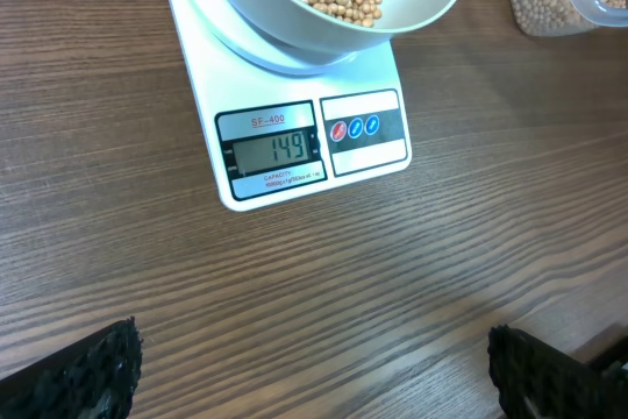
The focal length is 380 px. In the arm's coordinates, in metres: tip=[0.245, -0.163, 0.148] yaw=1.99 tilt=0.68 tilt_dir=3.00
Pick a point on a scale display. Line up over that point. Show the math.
Scale display: pixel (272, 151)
Spot straight below the gripper: (222, 287)
Error right in the picture ≈ 0.025 m
Error up in the picture ≈ 0.088 m
Picture right, in the arm's axes = (cos(yaw), sin(yaw)) = (cos(1.99), sin(1.99)) = (-0.407, 0.913)
Picture up, in the arm's axes = (-sin(yaw), cos(yaw)) = (-0.913, -0.407)
Move = error right * picture right + error up * picture up = 0.025 * (-0.407, 0.913) + 0.088 * (-0.913, -0.407) = (-0.091, -0.013) m
Goal = tip + move = (0.245, -0.163) + (-0.091, -0.013) = (0.154, -0.176) m
Length of the move = sqrt((-0.091)^2 + (-0.013)^2) = 0.092 m
Lined up before moving (within 0.02 m)? 0.092 >= 0.02, so no
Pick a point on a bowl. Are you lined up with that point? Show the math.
Bowl: pixel (285, 18)
Spot straight below the gripper: (222, 287)
Error right in the picture ≈ 0.012 m
Error up in the picture ≈ 0.137 m
Picture right, in the arm's axes = (cos(yaw), sin(yaw)) = (cos(1.99), sin(1.99)) = (-0.407, 0.913)
Picture up, in the arm's axes = (-sin(yaw), cos(yaw)) = (-0.913, -0.407)
Move = error right * picture right + error up * picture up = 0.012 * (-0.407, 0.913) + 0.137 * (-0.913, -0.407) = (-0.130, -0.045) m
Goal = tip + move = (0.245, -0.163) + (-0.130, -0.045) = (0.115, -0.208) m
Length of the move = sqrt((-0.130)^2 + (-0.045)^2) = 0.138 m
Lined up (within 0.02 m)? 0.138 >= 0.02, so no
